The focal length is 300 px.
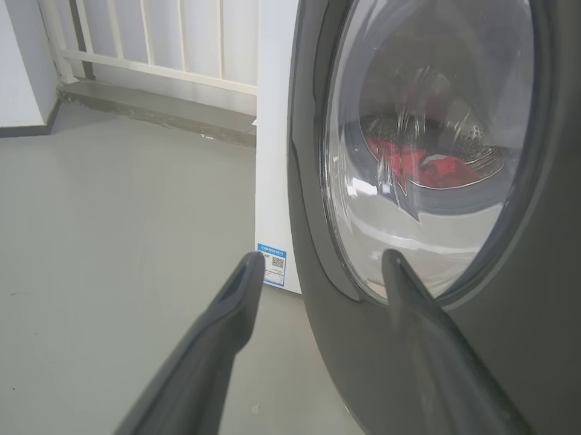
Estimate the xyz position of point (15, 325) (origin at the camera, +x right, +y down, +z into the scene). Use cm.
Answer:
(-45.8, 18.0, 51.4)

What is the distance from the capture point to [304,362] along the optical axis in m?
0.524

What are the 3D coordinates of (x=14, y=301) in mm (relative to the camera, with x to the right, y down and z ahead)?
(-487, 149, 549)

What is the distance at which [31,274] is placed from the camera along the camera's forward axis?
60.1cm

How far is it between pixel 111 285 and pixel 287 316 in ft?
1.151

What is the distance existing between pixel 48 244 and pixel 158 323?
330 millimetres

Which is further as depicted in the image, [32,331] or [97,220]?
[97,220]

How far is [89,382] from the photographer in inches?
17.97

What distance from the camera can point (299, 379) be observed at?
500mm

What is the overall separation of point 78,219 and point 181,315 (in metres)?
0.387

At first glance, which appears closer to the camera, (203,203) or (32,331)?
(32,331)

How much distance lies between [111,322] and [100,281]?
0.109 m

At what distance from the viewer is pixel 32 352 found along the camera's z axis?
1.577 ft

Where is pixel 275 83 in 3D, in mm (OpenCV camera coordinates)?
(-20, -194, 439)

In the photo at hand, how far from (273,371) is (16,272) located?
0.528 meters

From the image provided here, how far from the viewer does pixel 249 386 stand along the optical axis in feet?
1.575

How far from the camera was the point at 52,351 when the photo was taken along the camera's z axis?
487mm

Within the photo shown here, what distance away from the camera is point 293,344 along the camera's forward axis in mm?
551

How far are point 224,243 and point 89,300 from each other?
0.288 m

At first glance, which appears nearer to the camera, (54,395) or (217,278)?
(54,395)

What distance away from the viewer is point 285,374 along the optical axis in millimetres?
504
